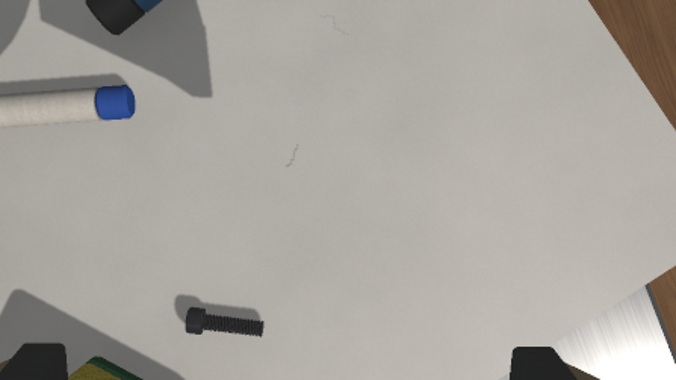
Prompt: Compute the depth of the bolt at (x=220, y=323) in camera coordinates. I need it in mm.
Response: Its depth is about 192 mm.

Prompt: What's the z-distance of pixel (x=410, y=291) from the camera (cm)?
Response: Looks like 19.7 cm.

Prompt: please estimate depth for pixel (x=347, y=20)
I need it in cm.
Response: I'd say 19.3 cm.

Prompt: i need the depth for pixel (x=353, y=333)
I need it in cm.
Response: 19.8 cm.

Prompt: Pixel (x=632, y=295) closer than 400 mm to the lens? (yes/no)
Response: yes

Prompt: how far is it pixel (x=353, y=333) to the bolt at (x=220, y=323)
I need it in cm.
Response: Estimated: 4.0 cm.

